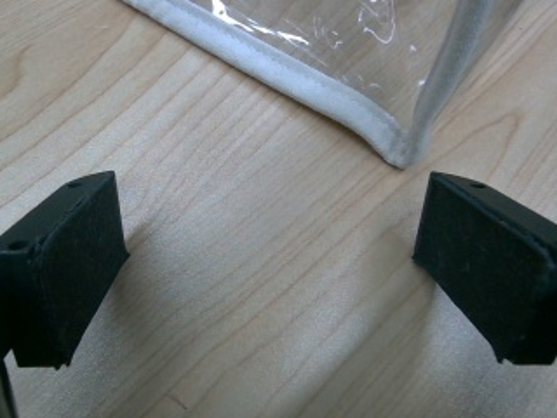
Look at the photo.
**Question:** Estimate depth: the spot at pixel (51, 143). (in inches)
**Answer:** 4.4 in

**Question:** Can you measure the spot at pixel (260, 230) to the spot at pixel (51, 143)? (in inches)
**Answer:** 2.8 in

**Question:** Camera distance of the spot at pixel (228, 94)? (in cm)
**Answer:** 12.5 cm

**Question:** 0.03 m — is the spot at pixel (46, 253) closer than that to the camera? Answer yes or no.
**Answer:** no

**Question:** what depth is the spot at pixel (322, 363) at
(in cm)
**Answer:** 9.6 cm

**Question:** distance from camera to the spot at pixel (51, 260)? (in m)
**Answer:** 0.062 m

